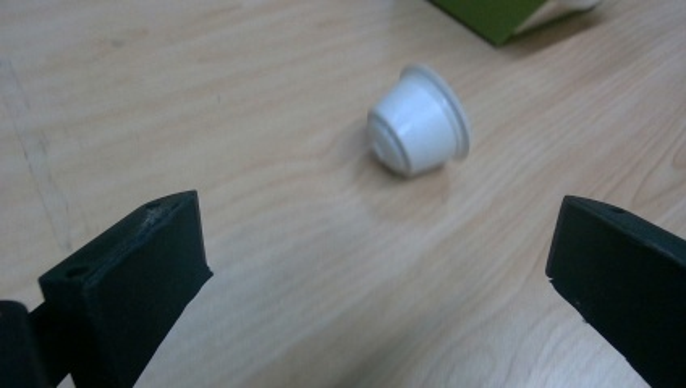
[request] Could you estimate how far the capsule @ column 419, row 122 is from the camera?
[reply] About 15.1 centimeters
[request] What does the capsule @ column 419, row 122 measure across?
[reply] About 4.3 centimeters
